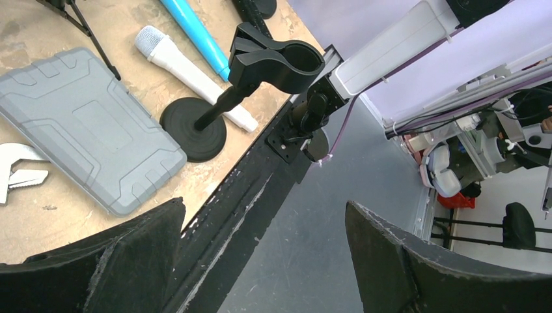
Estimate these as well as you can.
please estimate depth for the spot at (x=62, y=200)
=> Approximately 330 mm
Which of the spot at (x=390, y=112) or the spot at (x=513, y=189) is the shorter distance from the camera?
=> The spot at (x=390, y=112)
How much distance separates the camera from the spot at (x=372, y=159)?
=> Approximately 743 mm
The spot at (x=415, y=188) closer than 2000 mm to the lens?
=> Yes
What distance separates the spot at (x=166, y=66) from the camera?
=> Approximately 435 mm
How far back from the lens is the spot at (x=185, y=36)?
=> Approximately 494 mm
